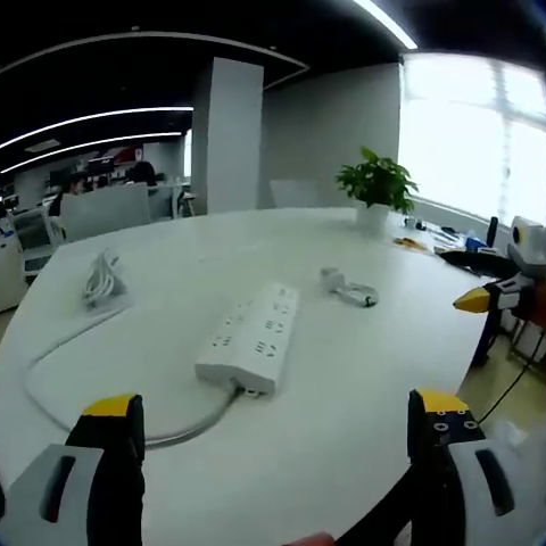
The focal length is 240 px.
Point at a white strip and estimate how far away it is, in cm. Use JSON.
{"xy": [149, 135], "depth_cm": 401.6}
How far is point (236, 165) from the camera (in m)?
2.579
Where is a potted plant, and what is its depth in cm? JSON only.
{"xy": [377, 182], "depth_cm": 83.8}
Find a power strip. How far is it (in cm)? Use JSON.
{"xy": [245, 353], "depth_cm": 25.0}
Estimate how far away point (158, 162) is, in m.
4.407
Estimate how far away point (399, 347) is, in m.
0.303
